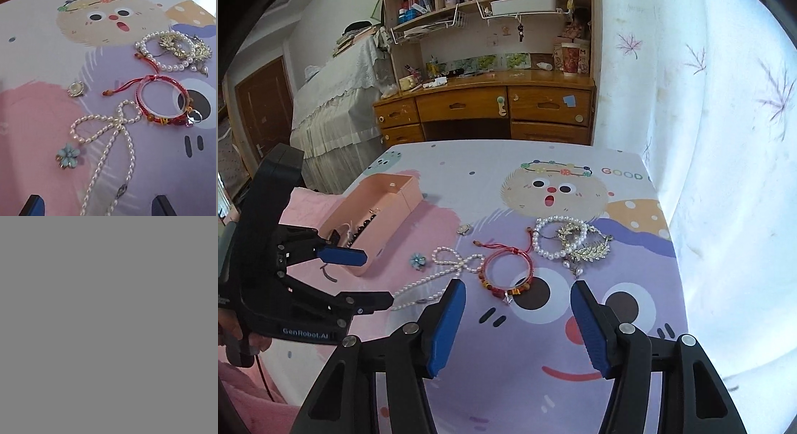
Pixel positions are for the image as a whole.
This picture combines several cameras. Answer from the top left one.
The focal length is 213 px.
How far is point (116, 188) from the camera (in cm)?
17.9
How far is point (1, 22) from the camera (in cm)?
28.9
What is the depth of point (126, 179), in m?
0.181
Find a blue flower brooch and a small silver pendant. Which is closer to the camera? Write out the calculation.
Blue flower brooch: pixel (67, 156), depth ~ 18.4 cm
Small silver pendant: pixel (76, 88), depth ~ 21.9 cm
Comparison: 18.4 < 21.9
Answer: blue flower brooch
